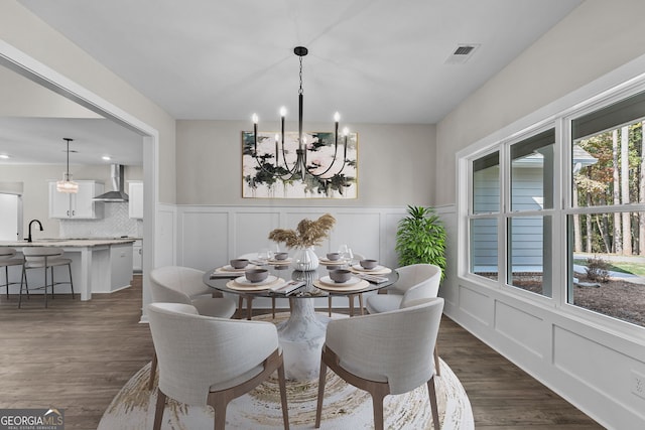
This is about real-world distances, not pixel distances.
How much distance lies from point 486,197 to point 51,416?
3948mm

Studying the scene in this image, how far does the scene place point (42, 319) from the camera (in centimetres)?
370

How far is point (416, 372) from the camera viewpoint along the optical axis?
1.49 metres

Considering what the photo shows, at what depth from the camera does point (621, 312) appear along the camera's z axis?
184 centimetres

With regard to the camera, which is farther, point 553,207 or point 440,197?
point 440,197

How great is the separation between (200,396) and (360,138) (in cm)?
363

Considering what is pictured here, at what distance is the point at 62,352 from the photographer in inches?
109

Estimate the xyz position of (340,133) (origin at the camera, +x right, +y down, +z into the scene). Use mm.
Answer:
(242, -1121, 4207)

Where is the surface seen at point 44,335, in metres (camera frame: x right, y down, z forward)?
(-2.88, 1.26, 3.18)

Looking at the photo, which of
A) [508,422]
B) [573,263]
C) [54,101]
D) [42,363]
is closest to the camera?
[508,422]

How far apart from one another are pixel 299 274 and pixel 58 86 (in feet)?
7.43

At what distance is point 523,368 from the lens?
2.45 metres

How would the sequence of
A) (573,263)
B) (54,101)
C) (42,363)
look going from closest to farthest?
(573,263) < (42,363) < (54,101)

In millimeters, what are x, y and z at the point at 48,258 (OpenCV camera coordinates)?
(-3995, 633, 4473)

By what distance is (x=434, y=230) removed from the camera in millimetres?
3781

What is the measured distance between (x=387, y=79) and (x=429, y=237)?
6.03 feet

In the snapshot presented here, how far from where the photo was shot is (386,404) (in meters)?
1.97

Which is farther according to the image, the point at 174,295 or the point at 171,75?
the point at 171,75

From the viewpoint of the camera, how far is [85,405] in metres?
1.99

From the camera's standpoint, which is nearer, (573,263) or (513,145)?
(573,263)

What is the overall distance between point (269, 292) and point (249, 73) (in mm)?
2099

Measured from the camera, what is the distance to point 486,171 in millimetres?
3285

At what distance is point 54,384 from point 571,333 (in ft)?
12.0
